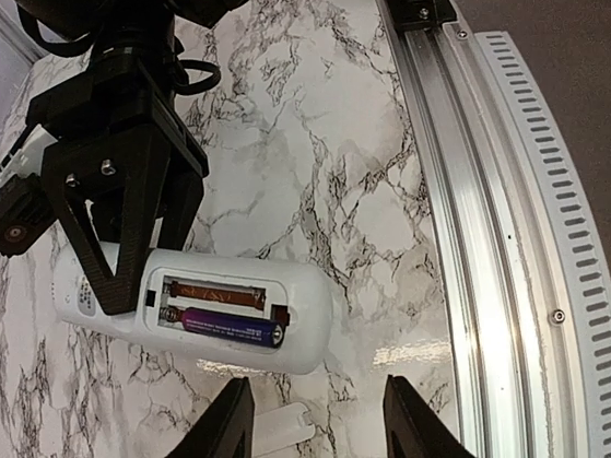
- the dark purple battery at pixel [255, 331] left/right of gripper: left
